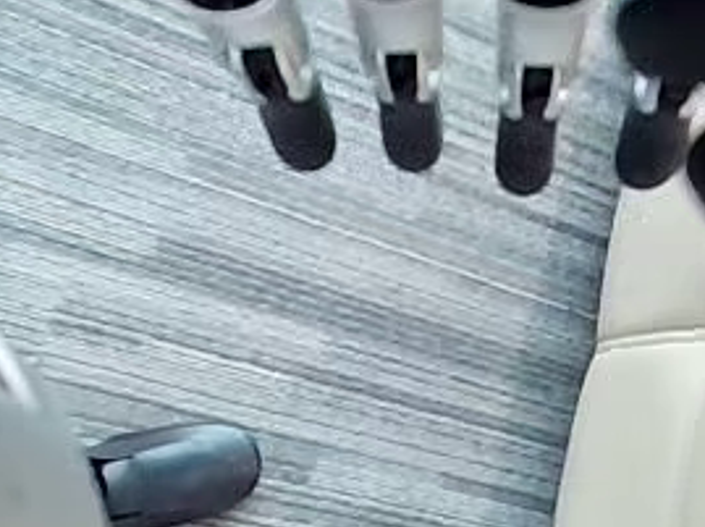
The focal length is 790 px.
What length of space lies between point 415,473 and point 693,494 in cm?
24.2

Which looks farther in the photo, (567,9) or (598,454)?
(598,454)

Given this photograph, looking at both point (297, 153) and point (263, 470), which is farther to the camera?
point (263, 470)

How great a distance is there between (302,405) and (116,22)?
0.31 m

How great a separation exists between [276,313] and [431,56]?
45.2cm

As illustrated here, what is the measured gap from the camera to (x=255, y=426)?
0.59 meters

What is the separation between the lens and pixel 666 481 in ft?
1.47

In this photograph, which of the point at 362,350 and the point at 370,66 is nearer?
the point at 370,66

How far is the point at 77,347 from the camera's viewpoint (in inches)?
22.35

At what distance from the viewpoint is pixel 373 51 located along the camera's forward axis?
16.6 cm

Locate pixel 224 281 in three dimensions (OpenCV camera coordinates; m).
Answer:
(-0.092, 0.015, 0.601)

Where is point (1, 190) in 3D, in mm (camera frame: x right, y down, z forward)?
(-230, -47, 573)

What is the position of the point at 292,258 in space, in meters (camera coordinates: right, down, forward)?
(-0.044, -0.003, 0.617)

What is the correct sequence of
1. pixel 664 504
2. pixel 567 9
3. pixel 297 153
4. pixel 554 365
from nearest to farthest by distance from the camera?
1. pixel 567 9
2. pixel 297 153
3. pixel 664 504
4. pixel 554 365

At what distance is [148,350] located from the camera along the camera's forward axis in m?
0.58

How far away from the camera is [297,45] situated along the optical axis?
16.5cm

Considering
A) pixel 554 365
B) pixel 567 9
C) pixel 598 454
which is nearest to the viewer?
pixel 567 9

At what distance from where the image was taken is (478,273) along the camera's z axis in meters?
0.66

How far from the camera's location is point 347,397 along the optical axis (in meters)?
0.61

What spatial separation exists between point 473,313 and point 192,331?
0.22 metres

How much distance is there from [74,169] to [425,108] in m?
0.45

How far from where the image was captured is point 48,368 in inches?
22.09

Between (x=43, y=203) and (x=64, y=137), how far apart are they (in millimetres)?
49
